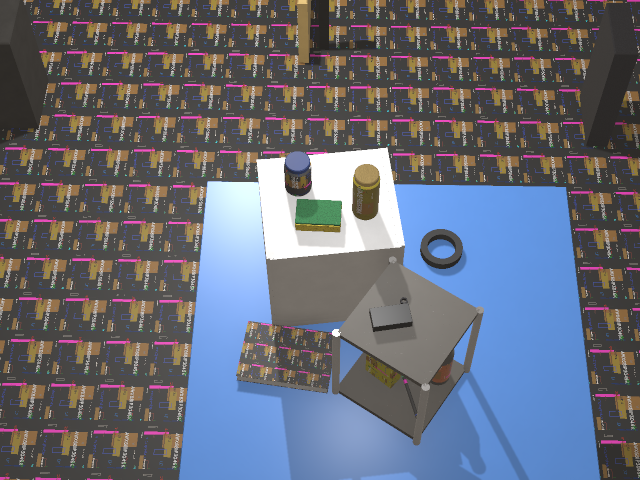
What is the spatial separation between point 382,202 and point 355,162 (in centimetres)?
13.6

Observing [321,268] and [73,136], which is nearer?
[321,268]

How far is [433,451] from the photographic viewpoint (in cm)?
271.1

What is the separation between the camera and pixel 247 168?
13.288 ft

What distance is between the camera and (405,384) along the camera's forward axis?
2784 mm

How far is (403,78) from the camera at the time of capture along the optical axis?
4277 mm

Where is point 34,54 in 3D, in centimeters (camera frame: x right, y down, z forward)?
(-103.6, -67.3, 407.8)

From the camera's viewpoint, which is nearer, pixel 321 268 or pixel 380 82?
pixel 321 268

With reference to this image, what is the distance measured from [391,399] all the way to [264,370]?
0.323m

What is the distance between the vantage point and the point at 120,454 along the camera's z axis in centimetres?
345.9

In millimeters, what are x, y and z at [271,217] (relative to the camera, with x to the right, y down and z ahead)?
(-116, -54, 2683)

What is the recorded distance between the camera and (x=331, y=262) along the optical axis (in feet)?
8.719

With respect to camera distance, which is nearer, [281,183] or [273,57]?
[281,183]

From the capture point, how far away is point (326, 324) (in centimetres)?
290.2

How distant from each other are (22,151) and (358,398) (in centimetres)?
191.4

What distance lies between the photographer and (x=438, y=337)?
2532 millimetres

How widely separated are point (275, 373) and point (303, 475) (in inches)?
10.52
